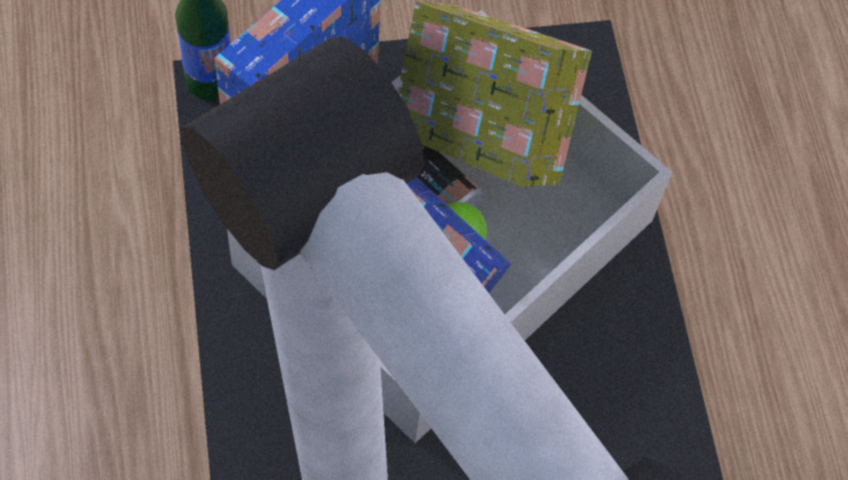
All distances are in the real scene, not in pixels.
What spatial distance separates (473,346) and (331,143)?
0.488 ft

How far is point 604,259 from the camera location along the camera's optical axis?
1.731 meters

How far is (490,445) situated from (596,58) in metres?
1.059

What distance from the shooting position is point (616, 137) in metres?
1.700

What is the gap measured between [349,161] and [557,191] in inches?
36.27

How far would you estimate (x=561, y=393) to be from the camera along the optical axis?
3.056 feet

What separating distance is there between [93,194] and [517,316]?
134.8 cm

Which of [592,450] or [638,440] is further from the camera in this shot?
[638,440]

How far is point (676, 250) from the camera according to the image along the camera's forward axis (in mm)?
2746

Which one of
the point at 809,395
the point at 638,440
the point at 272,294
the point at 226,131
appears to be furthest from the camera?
the point at 809,395

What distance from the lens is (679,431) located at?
166.9 centimetres

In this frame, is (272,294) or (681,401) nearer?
(272,294)

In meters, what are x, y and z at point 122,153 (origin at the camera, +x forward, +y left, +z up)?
(2.771, 0.559, 0.160)

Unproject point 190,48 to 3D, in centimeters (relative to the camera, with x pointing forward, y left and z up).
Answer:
(173.1, 27.0, 22.2)

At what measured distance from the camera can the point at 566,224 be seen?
177.4 cm

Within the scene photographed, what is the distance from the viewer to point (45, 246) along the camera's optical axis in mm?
2678

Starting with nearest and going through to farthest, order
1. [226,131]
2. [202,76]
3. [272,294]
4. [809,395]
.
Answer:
[226,131] → [272,294] → [202,76] → [809,395]

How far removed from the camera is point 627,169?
5.670 feet

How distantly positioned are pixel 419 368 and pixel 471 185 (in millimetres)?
824

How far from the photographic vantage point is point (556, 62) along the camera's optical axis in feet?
5.136

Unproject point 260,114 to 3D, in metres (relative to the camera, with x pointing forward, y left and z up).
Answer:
(0.887, 0.097, 0.074)

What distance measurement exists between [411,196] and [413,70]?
79.0cm
